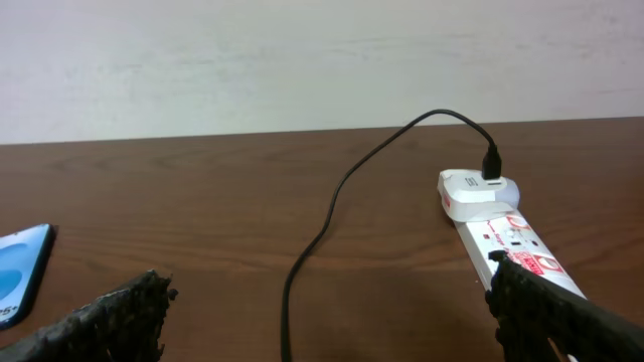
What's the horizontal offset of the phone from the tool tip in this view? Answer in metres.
0.343 meters to the left
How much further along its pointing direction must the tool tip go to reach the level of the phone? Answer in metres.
0.236 meters
